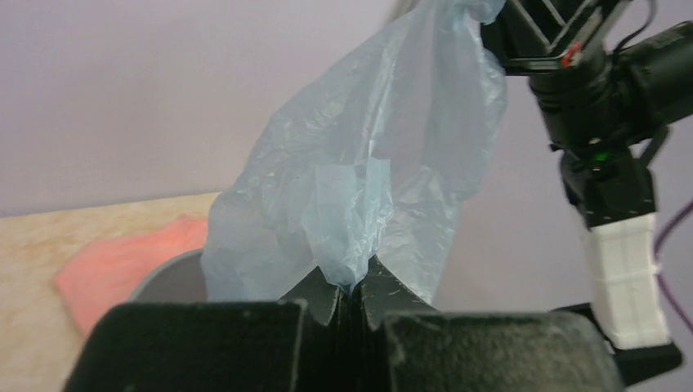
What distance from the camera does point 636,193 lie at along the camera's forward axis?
1.037ft

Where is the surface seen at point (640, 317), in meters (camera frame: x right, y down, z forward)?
(0.308, 0.130, 0.373)

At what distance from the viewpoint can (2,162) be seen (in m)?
0.586

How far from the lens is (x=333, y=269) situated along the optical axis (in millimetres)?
105

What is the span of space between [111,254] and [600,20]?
0.778 meters

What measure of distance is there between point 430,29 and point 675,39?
224 millimetres

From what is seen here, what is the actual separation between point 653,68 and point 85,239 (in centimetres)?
87.2

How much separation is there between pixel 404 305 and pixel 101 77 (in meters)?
0.715

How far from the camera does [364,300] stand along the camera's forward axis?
0.274 feet

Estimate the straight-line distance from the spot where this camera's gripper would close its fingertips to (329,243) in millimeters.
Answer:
49

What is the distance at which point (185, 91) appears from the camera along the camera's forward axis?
70.9cm

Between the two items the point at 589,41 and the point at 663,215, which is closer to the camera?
the point at 589,41

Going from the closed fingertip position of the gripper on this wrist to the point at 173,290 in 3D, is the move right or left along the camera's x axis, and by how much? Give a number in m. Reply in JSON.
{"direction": "left", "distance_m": 0.217}

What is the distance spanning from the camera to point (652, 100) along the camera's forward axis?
0.280 meters

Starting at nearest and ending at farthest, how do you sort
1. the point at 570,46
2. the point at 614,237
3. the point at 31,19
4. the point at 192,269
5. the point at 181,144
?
1. the point at 570,46
2. the point at 614,237
3. the point at 192,269
4. the point at 31,19
5. the point at 181,144

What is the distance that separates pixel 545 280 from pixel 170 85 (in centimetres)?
88.3

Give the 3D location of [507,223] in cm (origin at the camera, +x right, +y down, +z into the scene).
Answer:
(36.0, 6.3, 81.9)

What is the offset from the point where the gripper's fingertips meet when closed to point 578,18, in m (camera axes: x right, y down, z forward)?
(0.149, -0.137, 0.081)

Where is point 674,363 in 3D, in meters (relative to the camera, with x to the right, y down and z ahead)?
(0.348, 0.181, 0.378)

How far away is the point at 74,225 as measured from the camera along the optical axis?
2.252ft

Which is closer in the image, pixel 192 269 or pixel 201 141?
pixel 192 269

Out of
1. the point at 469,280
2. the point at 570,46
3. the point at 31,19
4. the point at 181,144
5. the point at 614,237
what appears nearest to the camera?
the point at 570,46

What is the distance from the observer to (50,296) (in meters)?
0.574

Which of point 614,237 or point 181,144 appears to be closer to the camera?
point 614,237

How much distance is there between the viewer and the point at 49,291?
1.894 feet

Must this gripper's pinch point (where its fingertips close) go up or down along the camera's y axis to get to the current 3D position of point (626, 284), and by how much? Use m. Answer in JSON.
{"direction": "down", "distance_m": 0.073}

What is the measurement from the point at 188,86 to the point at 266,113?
212 millimetres
